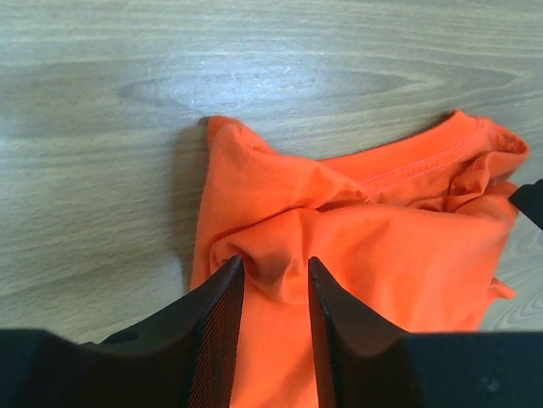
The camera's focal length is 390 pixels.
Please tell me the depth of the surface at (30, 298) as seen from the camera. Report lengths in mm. The camera is 150 mm from the surface at (30, 298).
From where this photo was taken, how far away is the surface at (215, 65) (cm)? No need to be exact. About 17 cm.
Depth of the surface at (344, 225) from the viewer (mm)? Roughly 174 mm from the viewpoint.
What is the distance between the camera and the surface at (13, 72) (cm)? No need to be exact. 13 cm.
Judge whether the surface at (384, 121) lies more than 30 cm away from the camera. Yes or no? No.
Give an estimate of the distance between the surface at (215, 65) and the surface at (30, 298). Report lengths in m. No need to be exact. Around 0.12 m, point to point.
